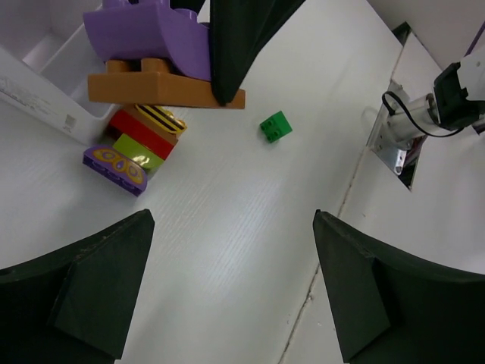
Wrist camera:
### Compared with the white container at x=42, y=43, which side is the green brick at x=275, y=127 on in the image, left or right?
right

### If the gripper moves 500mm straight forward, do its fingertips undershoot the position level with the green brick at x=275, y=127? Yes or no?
no

